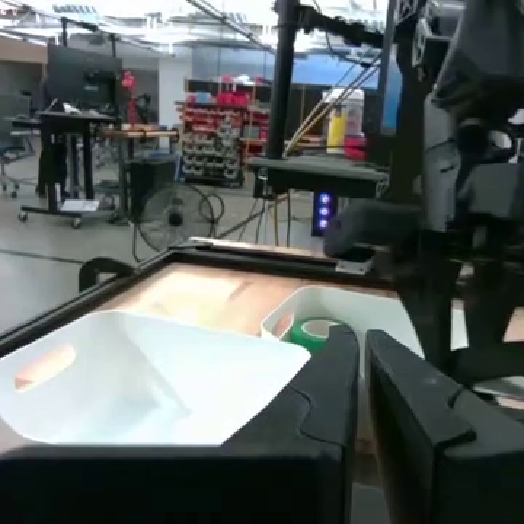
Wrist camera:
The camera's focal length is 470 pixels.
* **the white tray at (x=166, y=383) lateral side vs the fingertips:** left
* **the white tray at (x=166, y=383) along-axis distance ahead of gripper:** 24.8 cm
